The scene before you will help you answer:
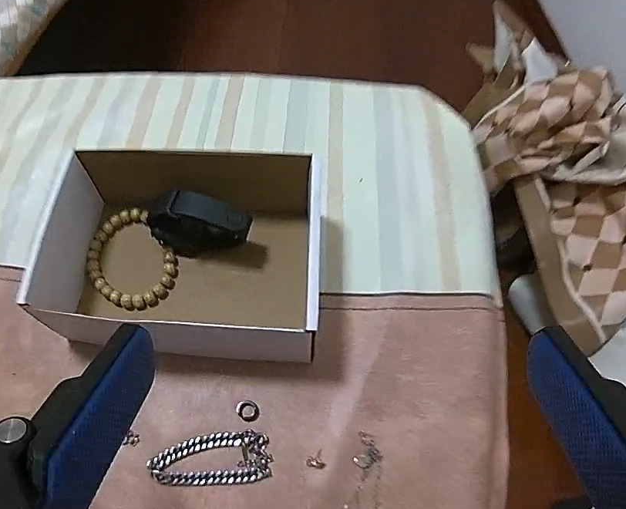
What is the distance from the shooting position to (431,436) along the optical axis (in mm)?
291

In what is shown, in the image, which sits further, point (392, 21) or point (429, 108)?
point (392, 21)

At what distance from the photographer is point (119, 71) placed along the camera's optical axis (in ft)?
3.496

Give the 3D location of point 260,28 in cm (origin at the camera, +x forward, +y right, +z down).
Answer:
(115.4, -14.4, -59.4)

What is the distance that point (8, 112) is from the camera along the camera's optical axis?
41.6 centimetres

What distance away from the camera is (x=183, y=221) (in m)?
0.321

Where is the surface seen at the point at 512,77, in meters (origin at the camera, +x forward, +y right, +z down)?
(0.779, 0.368, -0.320)

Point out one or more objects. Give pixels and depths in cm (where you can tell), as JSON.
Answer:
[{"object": "wooden bead bracelet", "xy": [133, 253]}, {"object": "worktop", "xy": [421, 367], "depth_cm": 31.3}, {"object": "small dark ring", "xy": [249, 409]}, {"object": "chunky silver curb-link chain", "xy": [210, 457]}, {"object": "cardboard box", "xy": [190, 259], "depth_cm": 34.6}]

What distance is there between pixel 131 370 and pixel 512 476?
75.2 centimetres

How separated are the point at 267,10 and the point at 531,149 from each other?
88.0 centimetres

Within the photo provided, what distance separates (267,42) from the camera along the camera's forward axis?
1128mm

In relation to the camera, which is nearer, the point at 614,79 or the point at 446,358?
the point at 446,358

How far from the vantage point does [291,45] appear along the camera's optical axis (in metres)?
1.124

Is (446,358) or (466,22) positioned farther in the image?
(466,22)

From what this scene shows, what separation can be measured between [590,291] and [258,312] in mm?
524

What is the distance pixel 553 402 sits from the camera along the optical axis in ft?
0.300

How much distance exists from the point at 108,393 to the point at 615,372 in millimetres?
685

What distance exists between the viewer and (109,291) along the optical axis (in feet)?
1.072
